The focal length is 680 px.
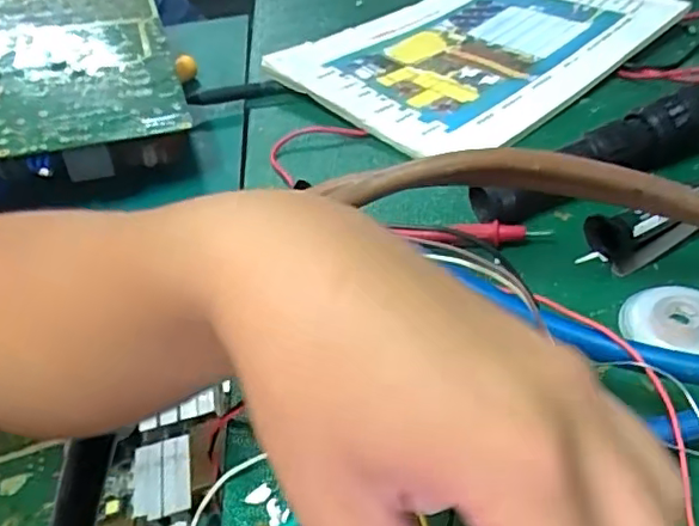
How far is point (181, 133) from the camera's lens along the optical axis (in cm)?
45.4

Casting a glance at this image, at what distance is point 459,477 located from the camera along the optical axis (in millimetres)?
139

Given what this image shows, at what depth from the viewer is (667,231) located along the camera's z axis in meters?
0.36

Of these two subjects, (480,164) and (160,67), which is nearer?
(480,164)

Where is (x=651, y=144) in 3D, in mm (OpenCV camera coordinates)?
(186, -73, 410)

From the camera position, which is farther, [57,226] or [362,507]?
[57,226]

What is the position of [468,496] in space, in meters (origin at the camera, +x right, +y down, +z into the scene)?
(0.025, 0.048, 0.139)

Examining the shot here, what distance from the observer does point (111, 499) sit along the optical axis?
3.018ft

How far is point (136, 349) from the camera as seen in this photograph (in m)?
0.23

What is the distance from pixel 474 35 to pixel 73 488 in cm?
47.5

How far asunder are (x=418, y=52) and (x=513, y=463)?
0.48 meters

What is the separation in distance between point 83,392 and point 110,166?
228 mm

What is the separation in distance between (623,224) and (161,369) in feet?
0.79

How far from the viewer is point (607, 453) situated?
0.15m

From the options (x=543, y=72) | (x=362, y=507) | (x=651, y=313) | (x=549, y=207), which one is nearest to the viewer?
(x=362, y=507)

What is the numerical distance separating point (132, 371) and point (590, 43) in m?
0.45

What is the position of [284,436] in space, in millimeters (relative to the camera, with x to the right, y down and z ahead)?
(-15, 42, 164)

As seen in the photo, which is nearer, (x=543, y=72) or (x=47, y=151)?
(x=47, y=151)

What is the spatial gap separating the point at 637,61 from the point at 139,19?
42.8 cm

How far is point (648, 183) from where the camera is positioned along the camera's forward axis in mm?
297

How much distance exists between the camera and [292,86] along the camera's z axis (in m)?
0.55

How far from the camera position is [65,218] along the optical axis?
284mm

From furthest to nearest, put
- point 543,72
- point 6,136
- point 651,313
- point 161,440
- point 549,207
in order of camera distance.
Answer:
point 161,440, point 543,72, point 6,136, point 549,207, point 651,313
